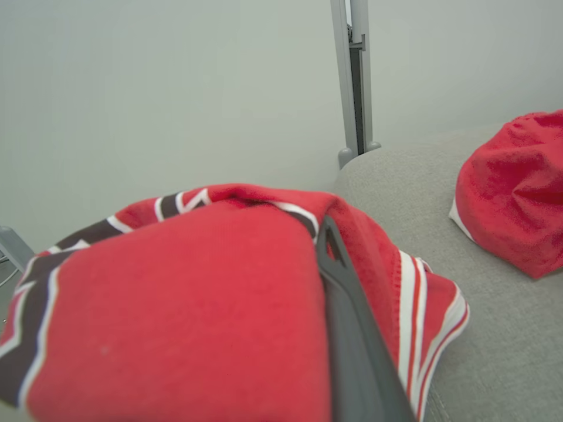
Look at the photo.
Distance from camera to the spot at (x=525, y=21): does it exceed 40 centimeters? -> Yep.
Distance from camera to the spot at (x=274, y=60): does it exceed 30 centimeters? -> Yep.
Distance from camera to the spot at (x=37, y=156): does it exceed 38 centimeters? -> Yep.
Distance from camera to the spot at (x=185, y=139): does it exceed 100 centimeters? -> Nope.
